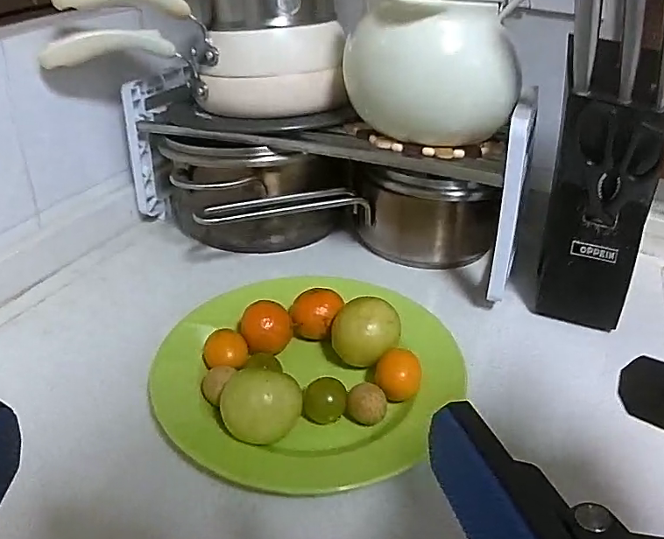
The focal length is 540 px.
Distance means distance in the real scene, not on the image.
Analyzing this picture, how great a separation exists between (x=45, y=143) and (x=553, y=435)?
20.21 inches

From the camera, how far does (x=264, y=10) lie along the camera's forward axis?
45.9 cm

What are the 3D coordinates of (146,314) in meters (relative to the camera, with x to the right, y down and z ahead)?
(-0.160, 0.040, 0.450)

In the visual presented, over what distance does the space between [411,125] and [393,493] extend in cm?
27.2

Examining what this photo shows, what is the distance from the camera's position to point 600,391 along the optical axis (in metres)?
0.38

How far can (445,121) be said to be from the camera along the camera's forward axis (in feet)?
1.33

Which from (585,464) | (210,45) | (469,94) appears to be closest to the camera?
(585,464)

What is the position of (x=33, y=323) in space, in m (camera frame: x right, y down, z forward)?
(-0.264, 0.050, 0.429)

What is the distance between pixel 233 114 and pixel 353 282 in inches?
7.75

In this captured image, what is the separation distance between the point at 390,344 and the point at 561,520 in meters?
0.30

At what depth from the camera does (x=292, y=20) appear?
18.40 inches

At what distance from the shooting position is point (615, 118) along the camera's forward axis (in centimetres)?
33.9

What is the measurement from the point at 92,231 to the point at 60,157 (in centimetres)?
8.8

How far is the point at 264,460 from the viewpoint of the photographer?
30.5 centimetres

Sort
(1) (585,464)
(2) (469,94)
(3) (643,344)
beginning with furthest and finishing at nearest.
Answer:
(3) (643,344) > (2) (469,94) > (1) (585,464)

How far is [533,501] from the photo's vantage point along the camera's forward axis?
0.08 m

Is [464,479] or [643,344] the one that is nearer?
[464,479]

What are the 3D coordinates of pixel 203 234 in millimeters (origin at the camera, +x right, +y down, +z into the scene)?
(-133, -36, 550)

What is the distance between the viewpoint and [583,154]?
37.7 centimetres

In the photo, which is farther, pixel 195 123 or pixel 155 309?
pixel 195 123

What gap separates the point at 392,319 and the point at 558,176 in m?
0.18

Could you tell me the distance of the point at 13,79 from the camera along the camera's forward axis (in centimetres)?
41.3

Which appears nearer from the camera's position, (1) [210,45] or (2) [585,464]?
(2) [585,464]
